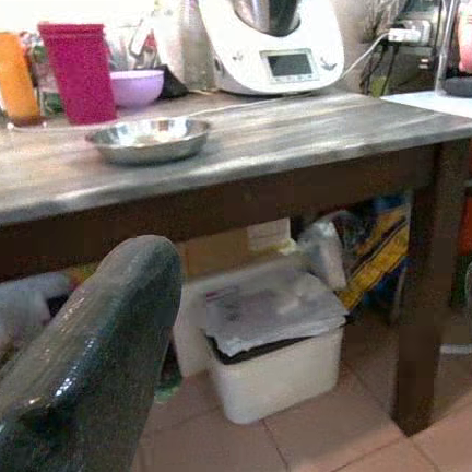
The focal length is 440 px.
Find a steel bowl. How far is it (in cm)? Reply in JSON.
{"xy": [149, 133], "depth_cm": 61.7}
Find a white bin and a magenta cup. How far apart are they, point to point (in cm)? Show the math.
White bin: pixel (261, 386), depth ≈ 99.9 cm
Magenta cup: pixel (91, 74), depth ≈ 74.1 cm
Gap across the image ≈ 66.6 cm
Depth gap = 99.9 - 74.1 = 25.8 cm
Total distance = √(gap across the image² + depth gap²) = √(66.6² + 25.8²) = 71.4 cm
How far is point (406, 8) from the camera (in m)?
1.082
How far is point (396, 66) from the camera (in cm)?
113.6
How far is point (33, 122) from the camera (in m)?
0.779
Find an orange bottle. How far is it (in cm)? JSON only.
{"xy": [3, 47], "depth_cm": 72.0}
